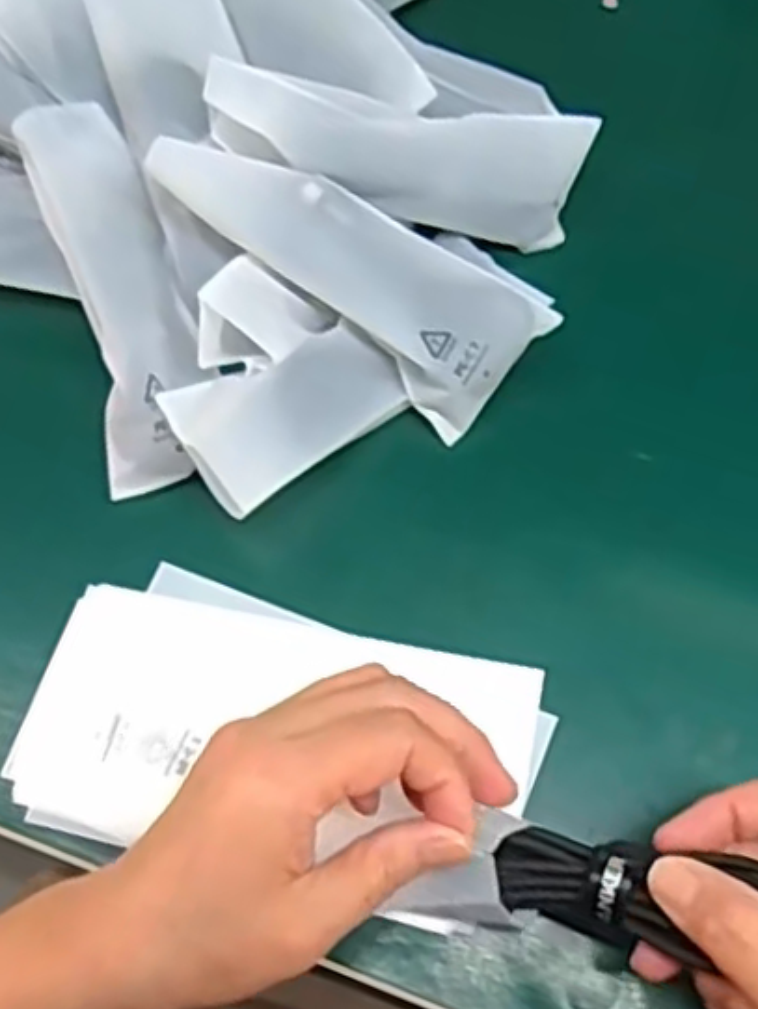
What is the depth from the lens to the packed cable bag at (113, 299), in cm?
41.9
